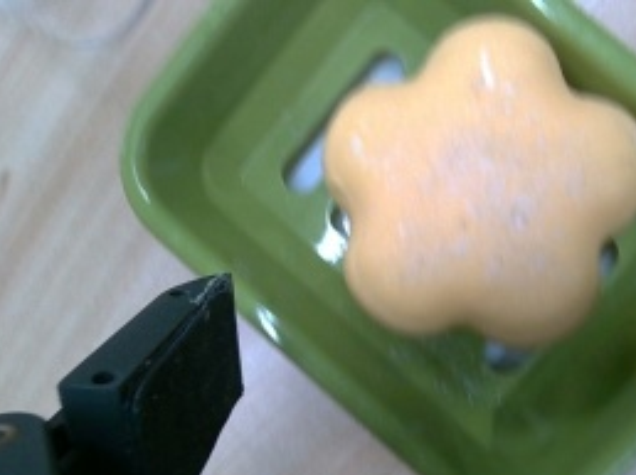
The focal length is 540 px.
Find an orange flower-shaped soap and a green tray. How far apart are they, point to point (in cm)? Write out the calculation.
Orange flower-shaped soap: pixel (489, 166), depth ≈ 9.3 cm
Green tray: pixel (526, 436), depth ≈ 12.7 cm
Offset across the image ≈ 5.8 cm
Depth offset = 12.7 − 9.3 = 3.4 cm
Straight-line distance = √(offset across the image² + depth offset²) = √(5.8² + 3.4²) = 6.7 cm
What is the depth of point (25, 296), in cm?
16.1
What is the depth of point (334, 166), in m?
0.101
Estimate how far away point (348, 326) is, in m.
0.131
